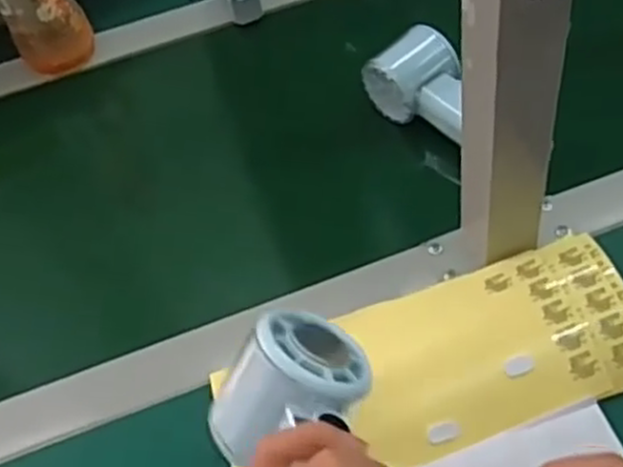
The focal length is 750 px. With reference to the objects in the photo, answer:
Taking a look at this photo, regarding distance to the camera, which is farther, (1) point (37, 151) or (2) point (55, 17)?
(1) point (37, 151)

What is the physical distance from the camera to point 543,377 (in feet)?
1.410

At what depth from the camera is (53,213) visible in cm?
106.0

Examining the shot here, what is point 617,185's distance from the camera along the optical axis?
509mm

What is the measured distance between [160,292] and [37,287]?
0.172 m

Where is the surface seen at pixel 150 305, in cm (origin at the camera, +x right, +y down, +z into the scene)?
(-24.1, 10.7, 115.6)

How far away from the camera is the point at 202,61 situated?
1075 millimetres

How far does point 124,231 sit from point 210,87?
244 mm

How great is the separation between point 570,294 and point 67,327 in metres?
0.855

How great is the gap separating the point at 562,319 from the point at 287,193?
745mm

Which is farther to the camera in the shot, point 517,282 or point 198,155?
point 198,155

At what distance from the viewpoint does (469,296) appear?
465 mm

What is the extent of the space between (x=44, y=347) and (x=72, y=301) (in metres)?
0.076

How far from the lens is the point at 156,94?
1069 mm

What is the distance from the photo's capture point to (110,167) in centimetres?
107.1

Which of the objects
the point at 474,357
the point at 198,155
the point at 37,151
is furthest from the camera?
the point at 198,155

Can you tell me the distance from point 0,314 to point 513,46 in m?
0.925

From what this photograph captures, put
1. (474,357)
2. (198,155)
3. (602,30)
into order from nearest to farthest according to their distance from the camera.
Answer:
(474,357), (602,30), (198,155)

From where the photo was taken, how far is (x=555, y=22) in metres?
0.340

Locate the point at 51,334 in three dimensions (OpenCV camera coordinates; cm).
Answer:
(-37.4, 14.3, 111.6)

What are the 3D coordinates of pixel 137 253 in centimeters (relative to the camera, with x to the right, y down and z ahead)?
(-25.4, 2.7, 112.5)

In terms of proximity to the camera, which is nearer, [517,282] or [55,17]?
[517,282]

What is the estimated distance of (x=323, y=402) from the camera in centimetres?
31.9
